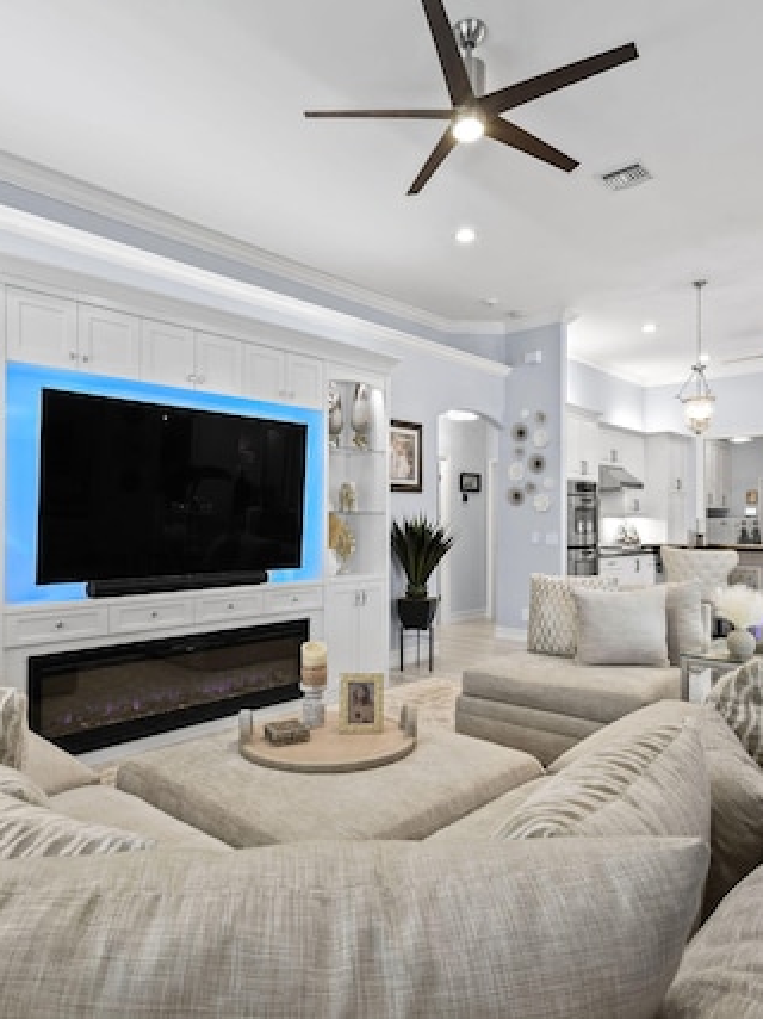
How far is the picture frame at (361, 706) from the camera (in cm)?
261.5
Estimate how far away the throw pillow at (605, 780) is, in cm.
95.6
